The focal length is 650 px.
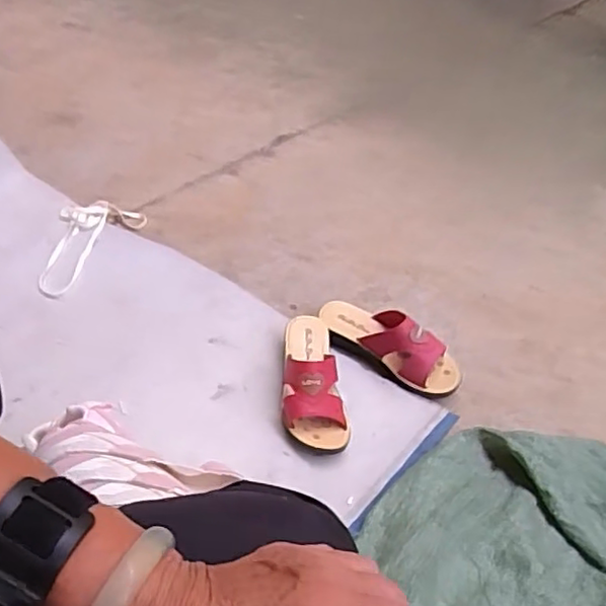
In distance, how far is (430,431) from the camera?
926 mm

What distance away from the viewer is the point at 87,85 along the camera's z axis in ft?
4.932

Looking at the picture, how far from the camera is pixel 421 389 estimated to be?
38.04 inches

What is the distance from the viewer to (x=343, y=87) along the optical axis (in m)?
1.542

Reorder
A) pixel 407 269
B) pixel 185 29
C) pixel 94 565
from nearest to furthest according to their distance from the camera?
pixel 94 565 → pixel 407 269 → pixel 185 29

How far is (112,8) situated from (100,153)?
587 millimetres

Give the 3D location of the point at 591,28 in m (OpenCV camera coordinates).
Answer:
(0.645, -0.589, 1.815)

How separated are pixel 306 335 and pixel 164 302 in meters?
0.244

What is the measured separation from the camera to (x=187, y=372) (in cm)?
96.4

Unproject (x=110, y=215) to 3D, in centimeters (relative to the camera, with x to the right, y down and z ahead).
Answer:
(-35.1, -14.5, 120.8)

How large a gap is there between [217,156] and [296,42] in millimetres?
484

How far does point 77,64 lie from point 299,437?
1.092 m

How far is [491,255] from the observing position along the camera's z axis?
1.196 m

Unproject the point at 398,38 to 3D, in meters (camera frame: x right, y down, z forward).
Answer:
(0.195, -0.558, 1.703)

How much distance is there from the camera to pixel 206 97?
4.967 feet

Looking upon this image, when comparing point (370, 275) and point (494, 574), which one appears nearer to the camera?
point (494, 574)

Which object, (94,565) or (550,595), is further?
(550,595)

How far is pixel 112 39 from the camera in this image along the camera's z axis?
1649 millimetres

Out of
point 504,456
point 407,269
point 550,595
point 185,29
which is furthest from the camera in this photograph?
point 185,29

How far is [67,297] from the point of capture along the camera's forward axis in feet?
3.494

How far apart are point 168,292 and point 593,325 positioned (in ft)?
2.198

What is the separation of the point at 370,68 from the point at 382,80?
66 millimetres
